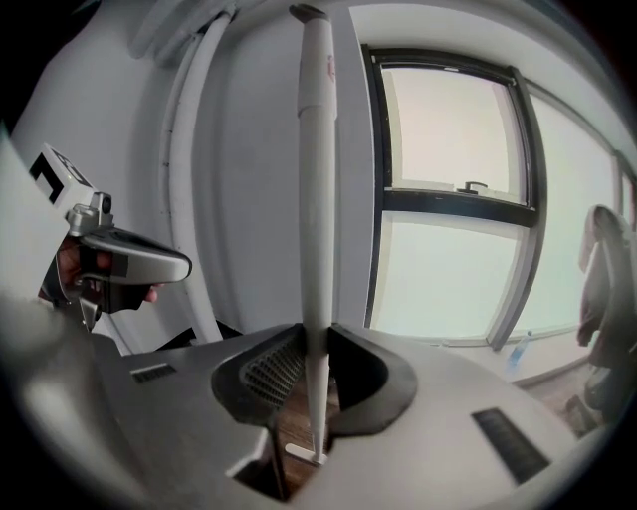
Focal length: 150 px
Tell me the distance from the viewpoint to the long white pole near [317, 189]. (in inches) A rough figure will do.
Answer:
3 in.
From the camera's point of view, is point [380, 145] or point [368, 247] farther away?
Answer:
Point [380, 145].
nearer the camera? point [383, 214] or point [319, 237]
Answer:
Point [319, 237].
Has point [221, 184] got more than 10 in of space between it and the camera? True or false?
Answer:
True.
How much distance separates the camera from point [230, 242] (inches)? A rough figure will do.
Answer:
26 in.
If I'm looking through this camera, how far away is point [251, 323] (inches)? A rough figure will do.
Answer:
31 in.
